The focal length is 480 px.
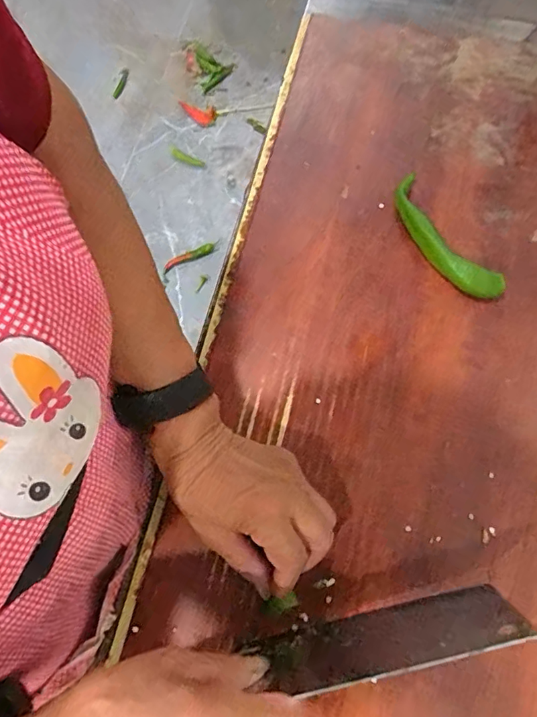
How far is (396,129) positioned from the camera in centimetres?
46.6

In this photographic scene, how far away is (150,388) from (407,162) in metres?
0.327

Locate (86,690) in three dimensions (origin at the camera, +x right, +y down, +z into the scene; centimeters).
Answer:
(-8.7, 15.8, 22.6)

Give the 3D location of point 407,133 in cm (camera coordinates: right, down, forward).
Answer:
(13.3, -21.6, 46.6)

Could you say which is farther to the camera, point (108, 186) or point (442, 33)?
point (442, 33)

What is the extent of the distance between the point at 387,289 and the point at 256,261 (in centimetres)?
11.6

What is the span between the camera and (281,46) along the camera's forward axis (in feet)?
4.653

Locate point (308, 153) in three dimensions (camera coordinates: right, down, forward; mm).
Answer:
(37, -192, 457)

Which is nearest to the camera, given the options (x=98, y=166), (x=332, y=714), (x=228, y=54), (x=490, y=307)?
(x=98, y=166)

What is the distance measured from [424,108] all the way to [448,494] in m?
0.367

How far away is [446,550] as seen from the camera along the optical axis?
0.342 m

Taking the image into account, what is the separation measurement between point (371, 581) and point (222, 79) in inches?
57.82

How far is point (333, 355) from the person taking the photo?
39.6 centimetres

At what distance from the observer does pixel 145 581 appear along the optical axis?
351mm

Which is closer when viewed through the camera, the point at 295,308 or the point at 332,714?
the point at 332,714

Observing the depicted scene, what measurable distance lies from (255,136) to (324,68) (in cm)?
91.5

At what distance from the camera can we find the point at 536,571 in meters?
0.335

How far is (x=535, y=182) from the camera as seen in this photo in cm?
44.2

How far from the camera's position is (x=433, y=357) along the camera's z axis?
1.279ft

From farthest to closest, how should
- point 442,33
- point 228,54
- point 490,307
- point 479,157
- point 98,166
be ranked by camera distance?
point 228,54, point 442,33, point 479,157, point 490,307, point 98,166

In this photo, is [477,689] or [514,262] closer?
[477,689]

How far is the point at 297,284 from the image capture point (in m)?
0.417

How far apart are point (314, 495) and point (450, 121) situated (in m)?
0.382
